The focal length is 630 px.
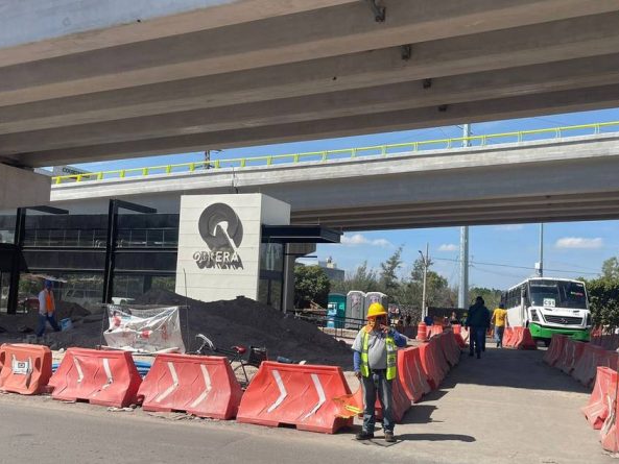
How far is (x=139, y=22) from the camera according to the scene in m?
10.9

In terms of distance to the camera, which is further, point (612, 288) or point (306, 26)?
point (612, 288)

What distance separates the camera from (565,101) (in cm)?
1451

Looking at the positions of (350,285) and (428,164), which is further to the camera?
(350,285)

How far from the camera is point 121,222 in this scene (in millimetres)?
31370

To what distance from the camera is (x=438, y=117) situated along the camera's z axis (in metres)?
15.8

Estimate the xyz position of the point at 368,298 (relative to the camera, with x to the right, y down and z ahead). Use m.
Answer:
(3.81, 4.27, 40.17)

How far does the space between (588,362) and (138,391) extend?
33.4ft

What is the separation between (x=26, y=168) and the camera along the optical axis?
22.9 metres

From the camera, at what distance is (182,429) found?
8381 millimetres

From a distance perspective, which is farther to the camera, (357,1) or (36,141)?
(36,141)

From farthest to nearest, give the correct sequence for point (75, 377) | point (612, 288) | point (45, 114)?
1. point (612, 288)
2. point (45, 114)
3. point (75, 377)

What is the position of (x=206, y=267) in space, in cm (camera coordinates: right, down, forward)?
(-431, 148, 2634)

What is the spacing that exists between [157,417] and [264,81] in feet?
24.9

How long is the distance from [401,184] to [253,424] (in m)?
23.8

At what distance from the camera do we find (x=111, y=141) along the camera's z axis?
19.0 metres

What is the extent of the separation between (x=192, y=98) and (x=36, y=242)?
2232 cm

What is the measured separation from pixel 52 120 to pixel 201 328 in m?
6.85

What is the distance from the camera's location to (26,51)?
12383 millimetres

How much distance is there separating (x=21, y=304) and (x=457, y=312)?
3478cm

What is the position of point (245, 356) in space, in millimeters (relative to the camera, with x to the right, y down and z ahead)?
(-1318, 2575, 13057)

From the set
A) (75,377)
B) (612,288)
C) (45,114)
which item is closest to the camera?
(75,377)

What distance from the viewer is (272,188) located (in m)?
35.3
